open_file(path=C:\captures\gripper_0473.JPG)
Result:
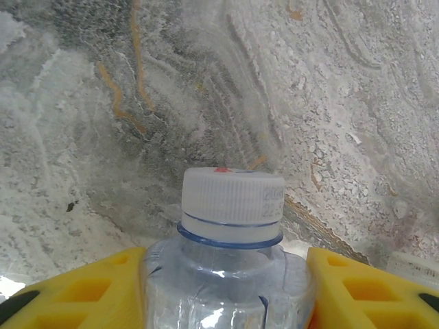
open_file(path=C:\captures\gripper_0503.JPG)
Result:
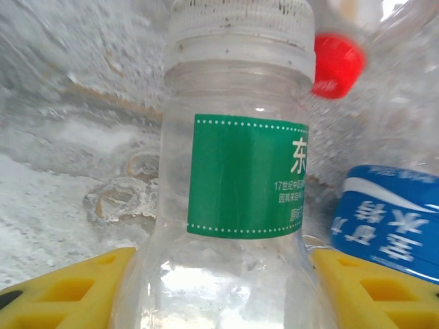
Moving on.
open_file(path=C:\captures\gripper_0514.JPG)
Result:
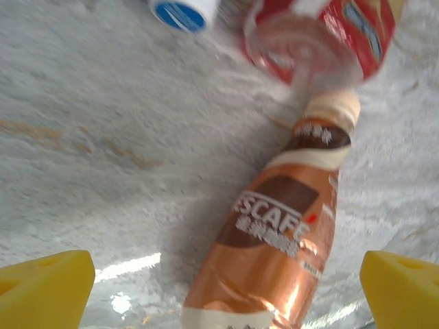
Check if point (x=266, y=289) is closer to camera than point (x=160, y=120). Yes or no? yes
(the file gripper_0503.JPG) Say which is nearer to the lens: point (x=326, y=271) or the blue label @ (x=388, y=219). point (x=326, y=271)
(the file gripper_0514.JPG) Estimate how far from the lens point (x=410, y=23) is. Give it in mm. 224
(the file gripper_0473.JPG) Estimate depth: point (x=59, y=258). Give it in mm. 97
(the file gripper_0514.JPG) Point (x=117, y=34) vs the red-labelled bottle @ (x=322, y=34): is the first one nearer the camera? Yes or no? no
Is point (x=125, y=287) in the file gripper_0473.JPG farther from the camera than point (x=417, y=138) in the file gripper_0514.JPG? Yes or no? no
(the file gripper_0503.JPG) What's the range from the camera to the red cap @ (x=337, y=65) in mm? 122
